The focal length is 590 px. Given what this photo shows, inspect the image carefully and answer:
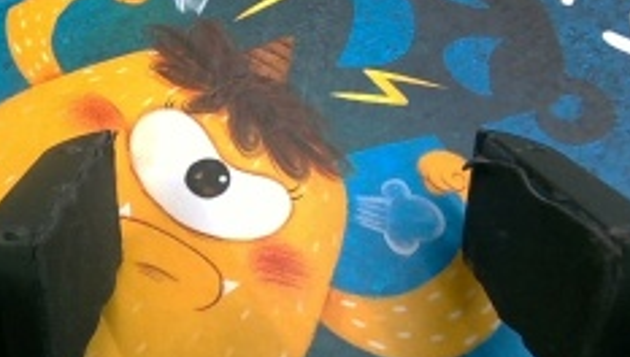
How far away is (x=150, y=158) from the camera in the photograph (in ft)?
0.369

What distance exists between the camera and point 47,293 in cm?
6.2

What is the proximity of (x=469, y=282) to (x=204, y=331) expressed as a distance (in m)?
0.047

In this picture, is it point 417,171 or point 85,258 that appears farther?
point 417,171

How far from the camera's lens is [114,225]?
9.6 centimetres

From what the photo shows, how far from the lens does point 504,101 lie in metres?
0.127

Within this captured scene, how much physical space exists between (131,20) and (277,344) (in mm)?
78

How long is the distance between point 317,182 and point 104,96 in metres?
0.048

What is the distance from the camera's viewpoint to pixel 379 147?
0.390 feet

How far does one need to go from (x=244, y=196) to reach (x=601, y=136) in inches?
2.87

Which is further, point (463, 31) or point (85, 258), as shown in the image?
point (463, 31)

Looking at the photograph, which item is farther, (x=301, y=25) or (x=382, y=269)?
(x=301, y=25)

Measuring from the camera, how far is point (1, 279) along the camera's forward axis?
2.39 inches

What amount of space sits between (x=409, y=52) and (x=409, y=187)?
0.109ft

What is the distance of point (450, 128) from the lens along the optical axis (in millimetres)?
122

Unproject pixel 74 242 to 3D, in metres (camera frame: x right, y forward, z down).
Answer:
(-0.030, 0.071, 0.008)

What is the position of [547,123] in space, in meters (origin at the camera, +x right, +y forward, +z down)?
(0.047, 0.125, -0.012)

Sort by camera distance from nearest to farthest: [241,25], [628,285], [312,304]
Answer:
[628,285]
[312,304]
[241,25]

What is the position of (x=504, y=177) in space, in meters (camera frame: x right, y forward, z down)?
(0.025, 0.084, 0.000)

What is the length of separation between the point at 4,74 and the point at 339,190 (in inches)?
2.96

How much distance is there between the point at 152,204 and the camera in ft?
0.355

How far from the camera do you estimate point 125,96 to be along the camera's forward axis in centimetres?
11.9

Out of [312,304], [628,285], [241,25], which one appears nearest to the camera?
[628,285]
